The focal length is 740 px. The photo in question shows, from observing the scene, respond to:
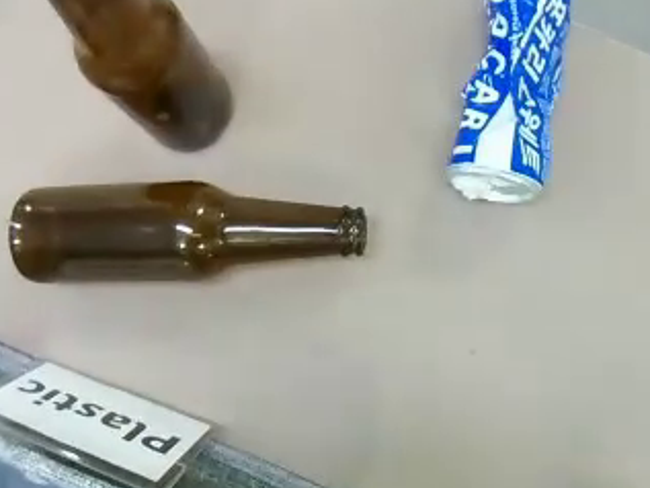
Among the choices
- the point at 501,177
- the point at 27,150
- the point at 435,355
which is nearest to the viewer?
the point at 501,177

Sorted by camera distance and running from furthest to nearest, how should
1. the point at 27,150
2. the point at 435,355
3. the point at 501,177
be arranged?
the point at 27,150 > the point at 435,355 > the point at 501,177

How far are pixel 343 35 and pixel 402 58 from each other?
0.04m

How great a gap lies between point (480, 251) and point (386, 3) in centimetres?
16.4

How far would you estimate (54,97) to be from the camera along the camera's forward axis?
18.00 inches

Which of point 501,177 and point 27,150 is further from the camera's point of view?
point 27,150

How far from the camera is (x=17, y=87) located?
1.518 feet

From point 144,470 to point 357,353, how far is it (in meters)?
0.14

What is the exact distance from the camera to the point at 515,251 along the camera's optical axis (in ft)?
1.33

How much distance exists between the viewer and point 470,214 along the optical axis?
1.349 ft

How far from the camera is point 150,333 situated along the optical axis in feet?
1.38

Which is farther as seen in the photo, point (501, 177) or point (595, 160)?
point (595, 160)

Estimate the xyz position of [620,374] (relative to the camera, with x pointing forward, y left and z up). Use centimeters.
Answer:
(38.5, -16.4, -7.0)

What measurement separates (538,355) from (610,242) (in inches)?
3.04

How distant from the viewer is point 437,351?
1.311 feet

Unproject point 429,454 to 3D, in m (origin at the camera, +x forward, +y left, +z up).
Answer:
(0.390, -0.056, -0.114)

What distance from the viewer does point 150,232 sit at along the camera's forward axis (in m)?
0.38

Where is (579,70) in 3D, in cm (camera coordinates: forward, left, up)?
(41.9, -14.9, 10.7)

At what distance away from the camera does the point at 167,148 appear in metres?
0.44

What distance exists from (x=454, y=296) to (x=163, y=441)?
175 millimetres

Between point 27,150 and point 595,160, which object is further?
point 27,150

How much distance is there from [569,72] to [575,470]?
0.23 m

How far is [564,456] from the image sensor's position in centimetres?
38.1
